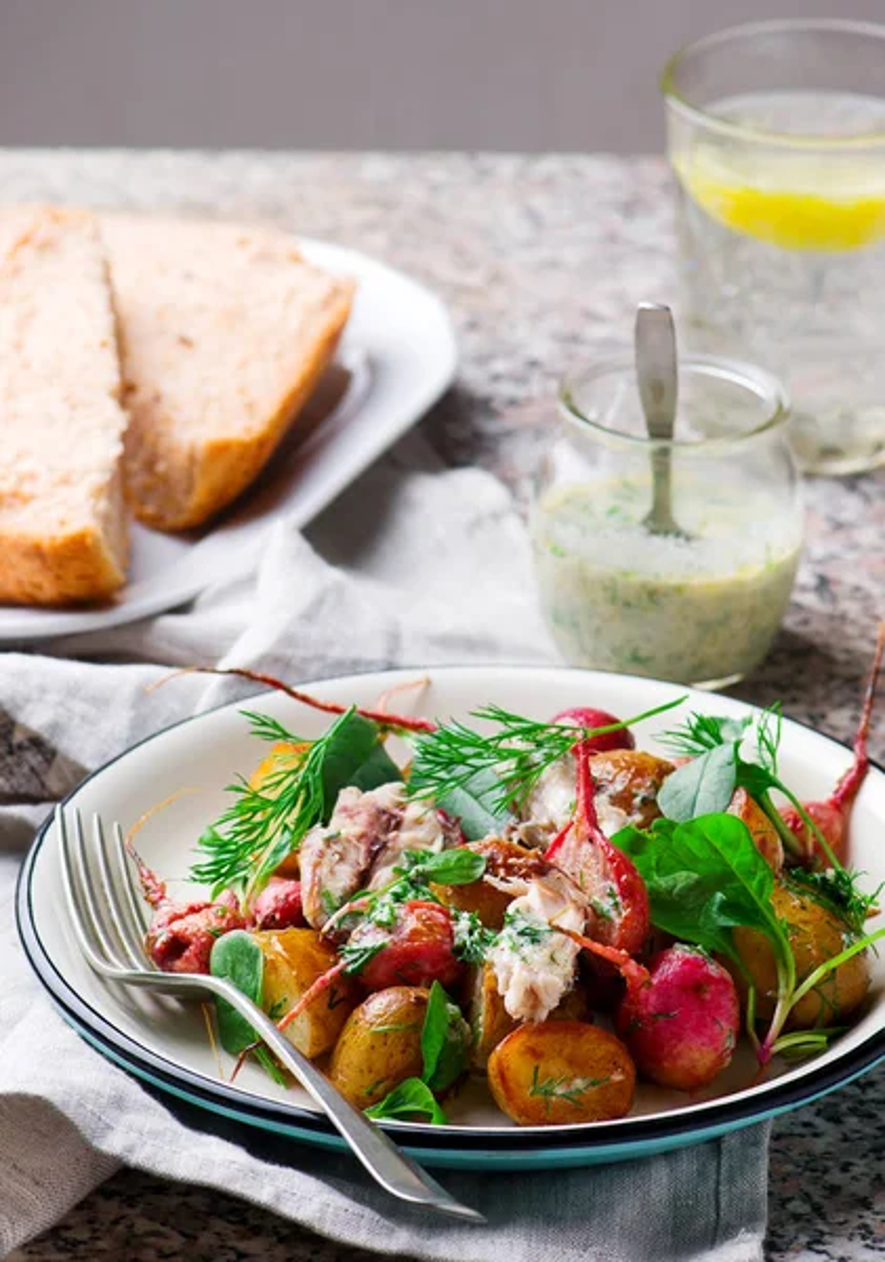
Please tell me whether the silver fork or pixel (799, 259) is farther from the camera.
pixel (799, 259)
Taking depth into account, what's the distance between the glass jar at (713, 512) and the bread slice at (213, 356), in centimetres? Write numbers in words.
twenty-four centimetres
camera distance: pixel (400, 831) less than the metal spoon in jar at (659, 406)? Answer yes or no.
yes
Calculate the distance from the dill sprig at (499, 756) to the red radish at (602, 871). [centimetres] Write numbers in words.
six centimetres
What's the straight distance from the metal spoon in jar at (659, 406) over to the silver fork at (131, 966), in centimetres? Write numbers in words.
twenty-six centimetres
